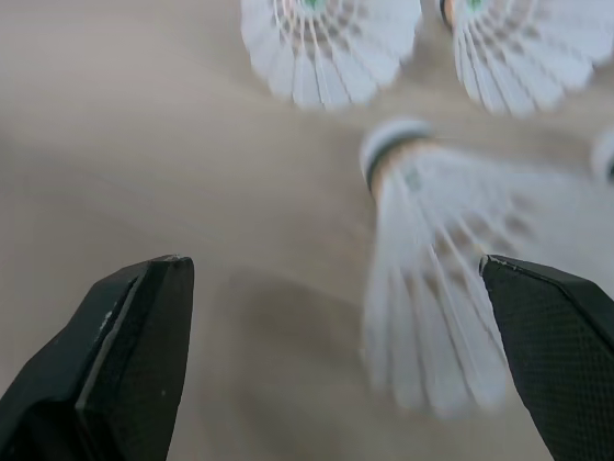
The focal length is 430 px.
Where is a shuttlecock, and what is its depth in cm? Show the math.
Position in the image: (328, 27)
Edges: (242, 36), (414, 36)
Size in pixels = 414 - 242 = 172 px
True size: about 7.2 cm
Distance from the camera = focal length * true size / size in pixels = 430 * 7.2 / 172 = 18.0 cm
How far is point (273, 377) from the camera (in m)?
0.10
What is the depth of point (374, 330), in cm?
10.5
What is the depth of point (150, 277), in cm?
7.6
